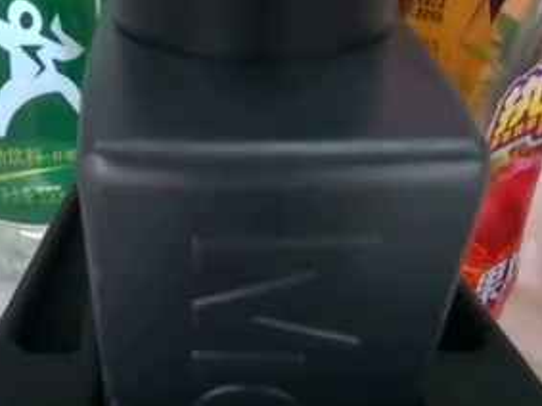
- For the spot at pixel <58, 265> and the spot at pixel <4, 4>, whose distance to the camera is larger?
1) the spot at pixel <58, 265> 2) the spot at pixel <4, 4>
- 2
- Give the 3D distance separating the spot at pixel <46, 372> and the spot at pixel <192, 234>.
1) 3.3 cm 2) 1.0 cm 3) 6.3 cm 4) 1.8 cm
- 1
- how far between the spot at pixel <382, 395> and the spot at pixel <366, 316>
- 1.2 cm.
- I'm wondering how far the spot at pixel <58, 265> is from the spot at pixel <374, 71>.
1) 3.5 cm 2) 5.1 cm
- 2
